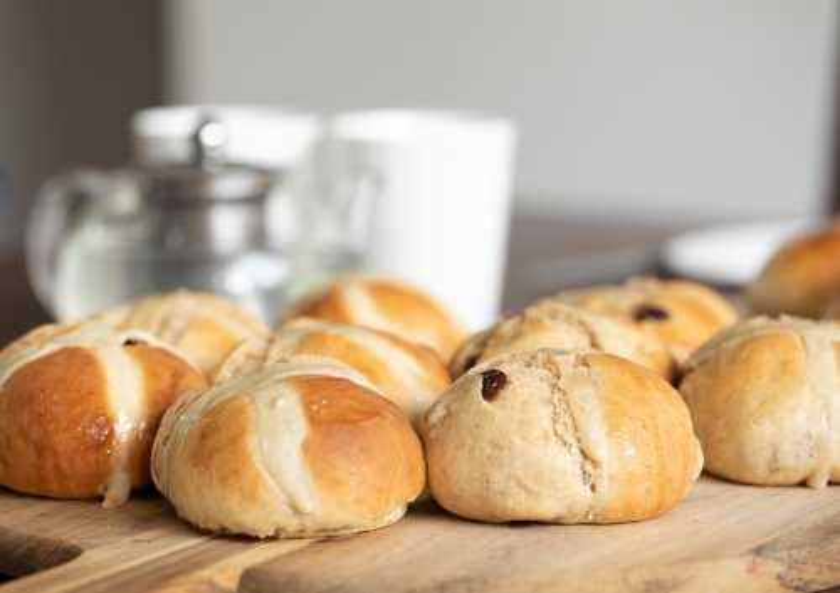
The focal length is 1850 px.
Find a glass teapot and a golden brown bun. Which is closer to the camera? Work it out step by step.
Glass teapot: at (192, 229), depth ≈ 82.1 cm
Golden brown bun: at (558, 440), depth ≈ 59.4 cm
Compare the depths: 59.4 < 82.1
Closer: golden brown bun
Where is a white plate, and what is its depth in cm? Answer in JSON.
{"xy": [729, 249], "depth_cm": 99.3}
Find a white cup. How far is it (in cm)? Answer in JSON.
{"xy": [435, 199], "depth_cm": 86.6}
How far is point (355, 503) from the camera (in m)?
0.58
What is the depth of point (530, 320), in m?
0.67
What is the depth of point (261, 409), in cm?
59.2
